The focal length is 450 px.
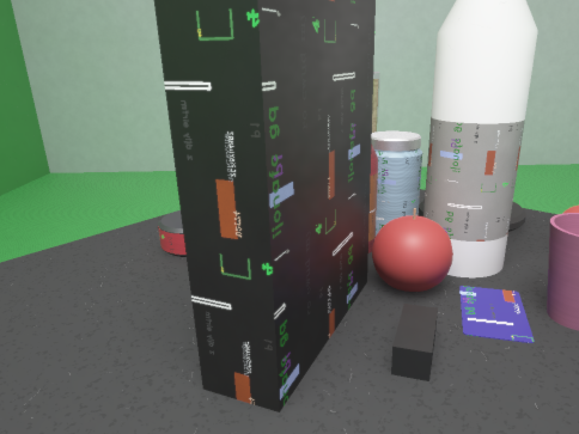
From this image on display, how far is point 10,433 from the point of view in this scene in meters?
0.286

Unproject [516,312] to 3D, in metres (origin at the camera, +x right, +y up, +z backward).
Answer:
(0.199, -0.084, -0.386)

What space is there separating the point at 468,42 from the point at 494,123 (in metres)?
0.074

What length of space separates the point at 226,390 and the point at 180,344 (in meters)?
0.078

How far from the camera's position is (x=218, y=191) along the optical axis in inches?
10.02

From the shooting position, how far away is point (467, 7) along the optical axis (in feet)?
1.290

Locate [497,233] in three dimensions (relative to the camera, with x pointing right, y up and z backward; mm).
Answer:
(206, -17, -441)

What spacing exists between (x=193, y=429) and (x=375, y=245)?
0.747ft

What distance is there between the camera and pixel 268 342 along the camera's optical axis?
10.77 inches

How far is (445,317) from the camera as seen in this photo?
38.5cm

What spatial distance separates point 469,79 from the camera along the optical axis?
1.303 feet

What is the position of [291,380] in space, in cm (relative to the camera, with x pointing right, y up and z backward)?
(0.1, -10.9, -30.0)

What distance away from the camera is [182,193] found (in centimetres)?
26.6

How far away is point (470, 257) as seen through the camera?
1.463 ft

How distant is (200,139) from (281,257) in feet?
0.262

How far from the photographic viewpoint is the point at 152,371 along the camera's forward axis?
0.336 meters

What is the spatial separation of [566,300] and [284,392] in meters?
0.242
